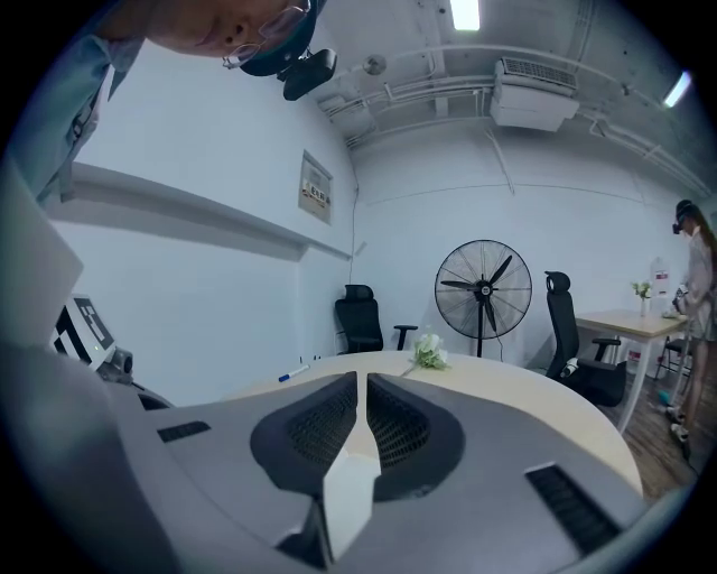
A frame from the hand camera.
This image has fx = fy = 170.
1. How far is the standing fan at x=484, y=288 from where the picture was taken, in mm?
The standing fan at x=484, y=288 sits 1156 millimeters from the camera.
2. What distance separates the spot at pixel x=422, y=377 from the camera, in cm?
The estimated depth of the spot at pixel x=422, y=377 from the camera is 54.5 centimeters.
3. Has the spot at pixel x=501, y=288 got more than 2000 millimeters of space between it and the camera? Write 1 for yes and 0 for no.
0
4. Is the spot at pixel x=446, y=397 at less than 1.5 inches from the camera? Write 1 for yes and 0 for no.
0
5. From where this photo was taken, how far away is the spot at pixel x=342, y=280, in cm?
From the lens, the spot at pixel x=342, y=280 is about 175.7 centimeters away.
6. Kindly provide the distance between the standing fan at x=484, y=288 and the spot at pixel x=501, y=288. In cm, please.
From the standing fan at x=484, y=288 to the spot at pixel x=501, y=288 it is 16.7 centimeters.
